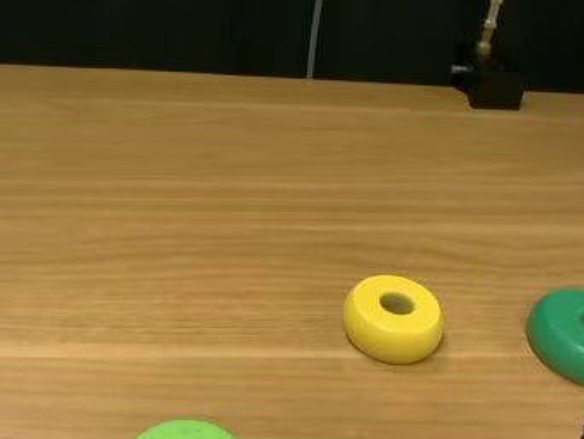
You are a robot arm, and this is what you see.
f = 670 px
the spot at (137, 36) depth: 65.7cm
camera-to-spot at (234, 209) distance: 42.0cm
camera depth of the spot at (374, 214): 43.5cm
